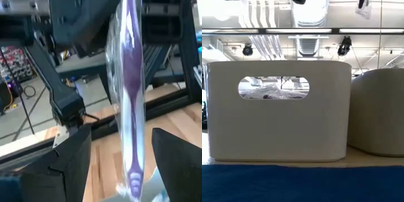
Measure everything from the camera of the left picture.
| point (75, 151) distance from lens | 7 cm |
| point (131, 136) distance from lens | 12 cm |
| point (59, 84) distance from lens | 49 cm |
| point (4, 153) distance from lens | 65 cm |
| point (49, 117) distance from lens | 296 cm |
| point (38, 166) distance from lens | 6 cm |
